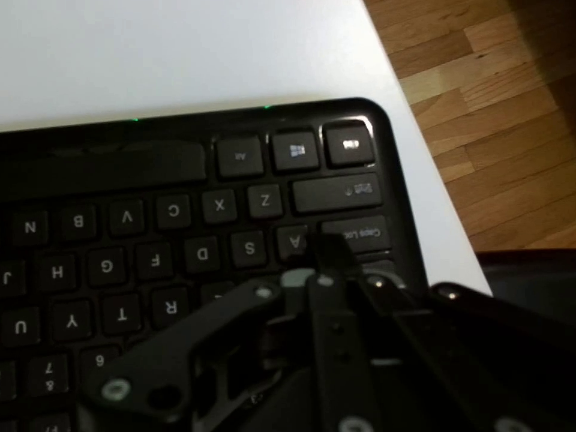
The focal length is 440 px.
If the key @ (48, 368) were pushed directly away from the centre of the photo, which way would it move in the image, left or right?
Left.
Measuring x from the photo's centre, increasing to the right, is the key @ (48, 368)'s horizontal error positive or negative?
Negative.
